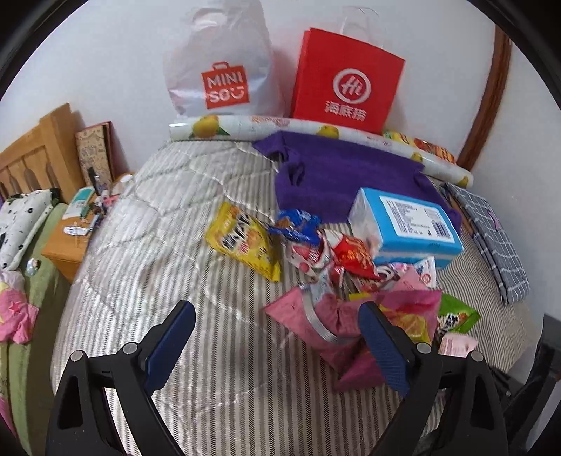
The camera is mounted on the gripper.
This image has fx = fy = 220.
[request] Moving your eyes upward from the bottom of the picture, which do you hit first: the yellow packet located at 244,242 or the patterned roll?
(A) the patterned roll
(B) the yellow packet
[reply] B
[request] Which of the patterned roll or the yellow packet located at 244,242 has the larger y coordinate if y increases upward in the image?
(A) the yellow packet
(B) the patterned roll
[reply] B
